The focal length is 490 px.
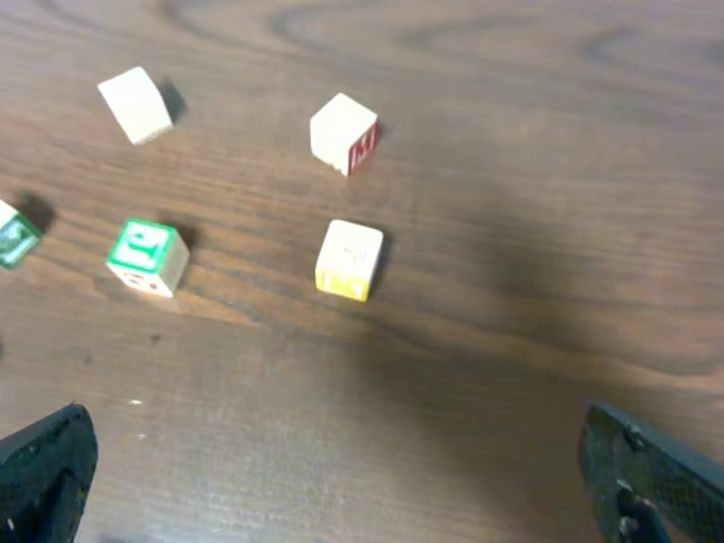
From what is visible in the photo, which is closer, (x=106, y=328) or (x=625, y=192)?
(x=106, y=328)

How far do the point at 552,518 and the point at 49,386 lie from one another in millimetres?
265

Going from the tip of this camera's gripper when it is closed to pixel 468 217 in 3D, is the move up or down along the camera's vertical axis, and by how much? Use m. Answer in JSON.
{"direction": "up", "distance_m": 0.068}

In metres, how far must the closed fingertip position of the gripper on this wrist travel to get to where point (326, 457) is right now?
0.162

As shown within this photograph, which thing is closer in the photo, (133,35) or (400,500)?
(400,500)

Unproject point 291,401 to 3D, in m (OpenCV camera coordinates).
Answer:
(-0.037, 0.069, 0.256)

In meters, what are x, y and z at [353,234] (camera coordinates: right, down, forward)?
(-0.005, -0.020, 0.264)

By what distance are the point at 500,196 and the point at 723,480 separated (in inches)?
10.29

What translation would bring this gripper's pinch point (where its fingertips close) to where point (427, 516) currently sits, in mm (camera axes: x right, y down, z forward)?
(38, 83, 142)

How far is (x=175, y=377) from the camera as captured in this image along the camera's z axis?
10.12 inches

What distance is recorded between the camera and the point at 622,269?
0.979 ft

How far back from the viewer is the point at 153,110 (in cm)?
30.8

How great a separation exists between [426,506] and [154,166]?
0.260m

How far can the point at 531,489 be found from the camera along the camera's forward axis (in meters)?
0.244

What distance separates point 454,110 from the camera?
34.5 centimetres

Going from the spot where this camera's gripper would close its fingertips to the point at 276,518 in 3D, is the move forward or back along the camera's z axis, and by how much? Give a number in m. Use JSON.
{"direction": "forward", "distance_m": 0.137}

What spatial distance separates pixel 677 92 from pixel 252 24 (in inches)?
12.49

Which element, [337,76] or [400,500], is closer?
[400,500]

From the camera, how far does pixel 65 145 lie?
31.9 centimetres

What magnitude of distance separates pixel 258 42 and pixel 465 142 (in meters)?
0.175

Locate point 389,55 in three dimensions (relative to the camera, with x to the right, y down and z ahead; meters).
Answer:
(0.020, -0.162, 0.366)

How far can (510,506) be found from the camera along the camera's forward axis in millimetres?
240

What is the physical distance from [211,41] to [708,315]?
378mm

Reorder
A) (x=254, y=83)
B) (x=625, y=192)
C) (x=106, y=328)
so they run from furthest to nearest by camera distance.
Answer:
(x=254, y=83) > (x=625, y=192) > (x=106, y=328)

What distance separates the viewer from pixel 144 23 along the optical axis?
1.220ft

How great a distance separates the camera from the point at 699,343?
0.921 feet

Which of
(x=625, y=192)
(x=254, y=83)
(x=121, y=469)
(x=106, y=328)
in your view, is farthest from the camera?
(x=254, y=83)
